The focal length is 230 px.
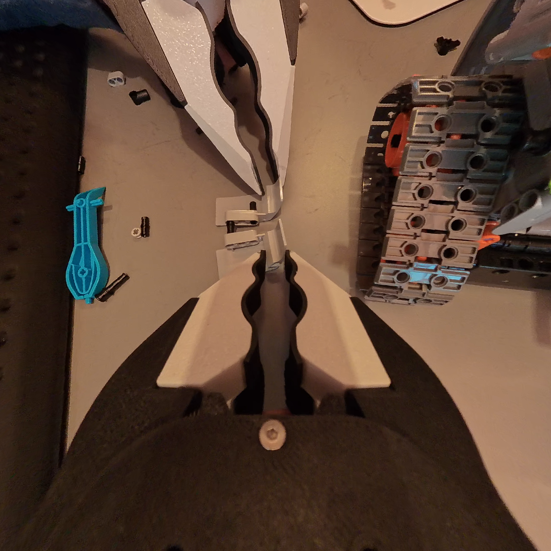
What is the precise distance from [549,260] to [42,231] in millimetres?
305

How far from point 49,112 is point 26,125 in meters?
0.021

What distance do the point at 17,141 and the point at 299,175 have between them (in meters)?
0.234

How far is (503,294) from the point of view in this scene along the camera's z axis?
139 mm

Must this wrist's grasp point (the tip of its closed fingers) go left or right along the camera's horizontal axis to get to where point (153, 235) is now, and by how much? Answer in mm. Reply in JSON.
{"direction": "left", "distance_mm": 94}

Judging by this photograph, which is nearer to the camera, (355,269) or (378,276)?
(378,276)

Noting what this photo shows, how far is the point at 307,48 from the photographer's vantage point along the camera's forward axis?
21.4cm

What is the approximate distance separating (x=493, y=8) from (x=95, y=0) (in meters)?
0.256

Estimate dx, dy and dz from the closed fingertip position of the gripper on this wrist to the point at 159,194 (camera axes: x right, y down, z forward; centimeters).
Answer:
(-9.5, -5.1, 3.5)

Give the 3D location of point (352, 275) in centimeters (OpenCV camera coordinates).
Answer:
(5.1, 0.0, 15.3)

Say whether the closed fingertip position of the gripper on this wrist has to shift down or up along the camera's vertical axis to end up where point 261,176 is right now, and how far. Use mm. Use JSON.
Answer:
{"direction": "up", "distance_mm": 63}

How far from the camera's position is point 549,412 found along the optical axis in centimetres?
12.1

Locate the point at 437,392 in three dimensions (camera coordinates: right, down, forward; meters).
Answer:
(0.043, 0.031, 0.062)

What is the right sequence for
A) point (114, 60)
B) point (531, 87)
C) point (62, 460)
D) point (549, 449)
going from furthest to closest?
point (114, 60), point (62, 460), point (549, 449), point (531, 87)

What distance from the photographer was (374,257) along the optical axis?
150 millimetres

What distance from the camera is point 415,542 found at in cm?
3.7

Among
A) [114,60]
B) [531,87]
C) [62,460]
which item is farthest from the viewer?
[114,60]

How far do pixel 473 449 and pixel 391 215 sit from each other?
0.082 m

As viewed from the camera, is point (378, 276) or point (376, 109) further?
point (376, 109)

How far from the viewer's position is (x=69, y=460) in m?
0.049

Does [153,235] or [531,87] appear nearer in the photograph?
[531,87]

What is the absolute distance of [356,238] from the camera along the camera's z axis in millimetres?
160

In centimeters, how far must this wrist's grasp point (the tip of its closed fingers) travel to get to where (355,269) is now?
5.4

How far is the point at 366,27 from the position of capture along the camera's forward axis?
21.3 cm

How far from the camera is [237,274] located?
0.109 m

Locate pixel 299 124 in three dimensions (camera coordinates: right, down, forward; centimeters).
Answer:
(2.0, -12.5, 19.1)

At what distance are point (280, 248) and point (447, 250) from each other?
0.091m
